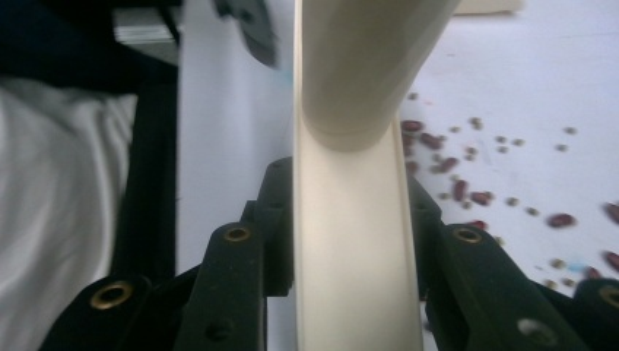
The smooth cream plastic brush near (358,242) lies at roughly 0.076 m from the camera.
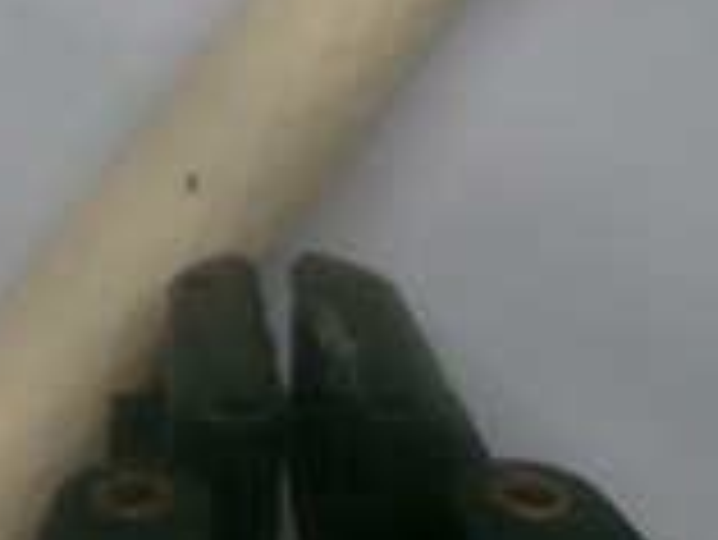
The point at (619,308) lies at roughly 0.140 m from the camera.
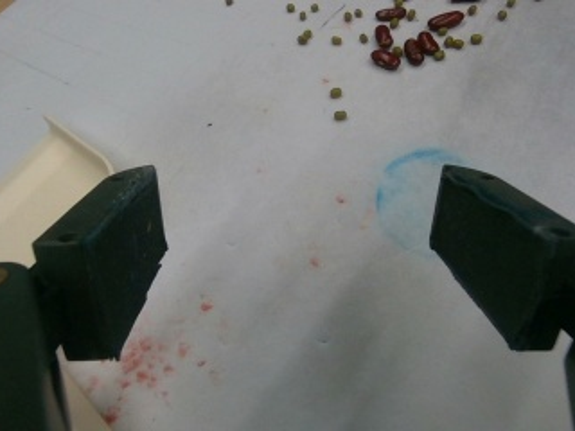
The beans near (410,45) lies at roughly 0.193 m from the camera.
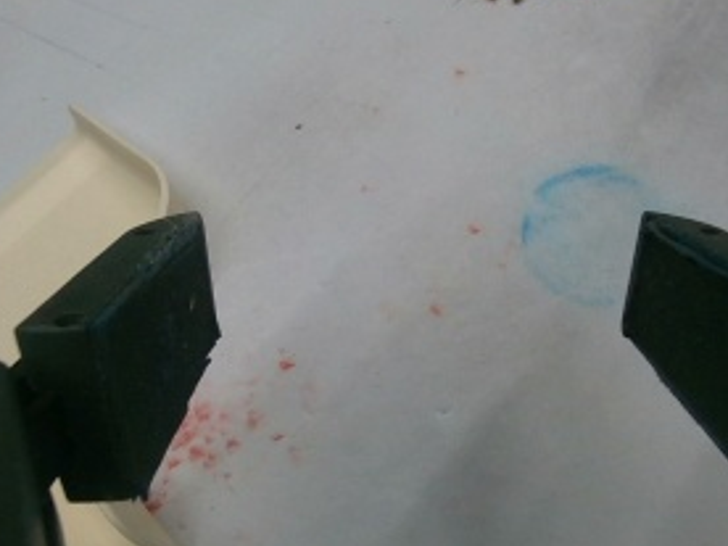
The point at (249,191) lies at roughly 0.208 m from the camera.
